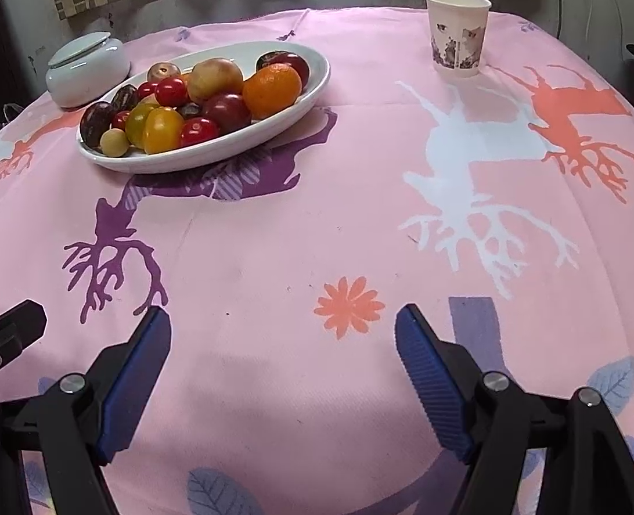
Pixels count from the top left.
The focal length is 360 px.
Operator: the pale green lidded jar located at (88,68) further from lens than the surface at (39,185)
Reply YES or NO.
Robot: YES.
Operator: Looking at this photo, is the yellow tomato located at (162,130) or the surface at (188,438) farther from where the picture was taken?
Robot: The yellow tomato located at (162,130).
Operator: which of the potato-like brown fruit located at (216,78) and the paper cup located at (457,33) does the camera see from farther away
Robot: The paper cup.
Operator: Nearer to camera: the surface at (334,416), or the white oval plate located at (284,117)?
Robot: The surface at (334,416).
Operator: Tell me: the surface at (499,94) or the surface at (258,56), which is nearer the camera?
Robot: The surface at (499,94).
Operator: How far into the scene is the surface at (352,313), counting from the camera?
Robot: About 17.2cm.
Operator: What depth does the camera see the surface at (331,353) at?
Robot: About 16.0cm.
